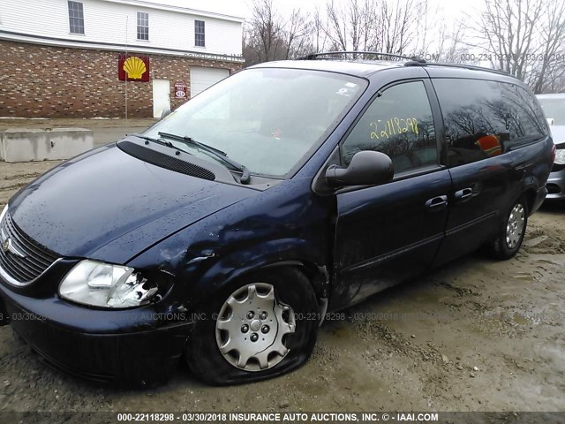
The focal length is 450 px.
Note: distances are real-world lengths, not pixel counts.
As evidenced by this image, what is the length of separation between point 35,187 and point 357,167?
1918mm

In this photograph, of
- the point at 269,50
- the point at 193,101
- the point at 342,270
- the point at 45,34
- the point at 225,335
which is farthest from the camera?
the point at 269,50

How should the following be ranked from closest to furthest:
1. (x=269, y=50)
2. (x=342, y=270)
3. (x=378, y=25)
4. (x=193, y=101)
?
(x=342, y=270), (x=193, y=101), (x=378, y=25), (x=269, y=50)

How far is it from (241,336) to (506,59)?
2207 centimetres

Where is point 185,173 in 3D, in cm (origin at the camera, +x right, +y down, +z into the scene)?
(-55, -22, 254)

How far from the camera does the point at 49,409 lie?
217 centimetres

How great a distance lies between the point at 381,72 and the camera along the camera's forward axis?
305 cm

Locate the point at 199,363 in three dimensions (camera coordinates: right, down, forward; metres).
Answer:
(-0.42, 0.76, 2.27)

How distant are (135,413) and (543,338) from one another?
282 cm

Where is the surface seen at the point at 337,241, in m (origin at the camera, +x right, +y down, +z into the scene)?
(0.33, 0.17, 2.66)

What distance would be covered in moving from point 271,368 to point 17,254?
1446 mm

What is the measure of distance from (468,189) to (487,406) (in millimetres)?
1653

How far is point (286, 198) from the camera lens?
7.91ft

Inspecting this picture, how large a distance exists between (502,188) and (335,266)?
2165mm

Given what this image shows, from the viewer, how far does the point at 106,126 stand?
19562 millimetres

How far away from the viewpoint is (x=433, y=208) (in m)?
3.23

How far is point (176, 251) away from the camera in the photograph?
2.06 metres

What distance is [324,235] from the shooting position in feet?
8.49

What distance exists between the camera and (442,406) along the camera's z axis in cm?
248

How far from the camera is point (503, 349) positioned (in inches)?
122

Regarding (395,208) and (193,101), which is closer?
(395,208)

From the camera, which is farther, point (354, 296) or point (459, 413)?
point (354, 296)
